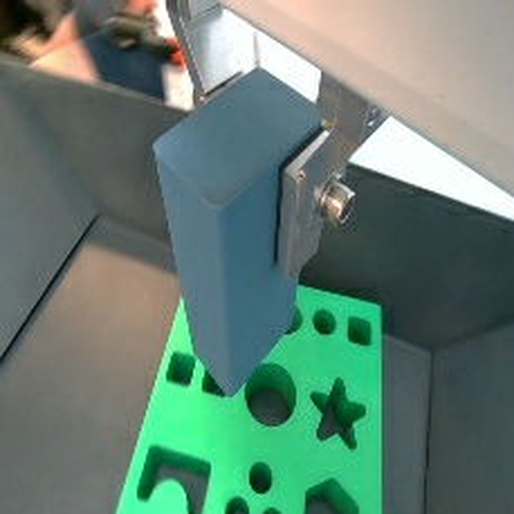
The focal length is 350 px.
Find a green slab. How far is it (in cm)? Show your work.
Position in the image: (171, 427)
Edges: (142, 429), (380, 429)
Span in pixels = 380 - 142 = 238 px
Real span: about 23.2 cm
Distance from the camera = focal length * real span / span in pixels = 350 * 23.2 / 238 = 34.1 cm
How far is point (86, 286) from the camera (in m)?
0.475
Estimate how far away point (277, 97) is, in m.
0.125
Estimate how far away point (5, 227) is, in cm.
43.8
